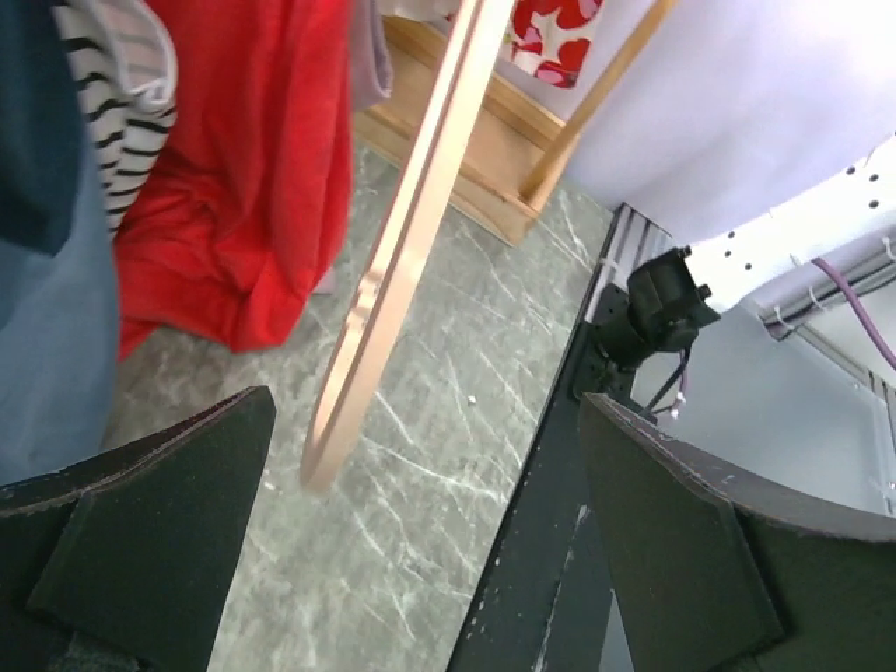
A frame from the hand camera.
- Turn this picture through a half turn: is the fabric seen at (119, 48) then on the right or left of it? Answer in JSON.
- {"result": "right"}
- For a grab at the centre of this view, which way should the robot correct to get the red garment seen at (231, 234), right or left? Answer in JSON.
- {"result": "left"}
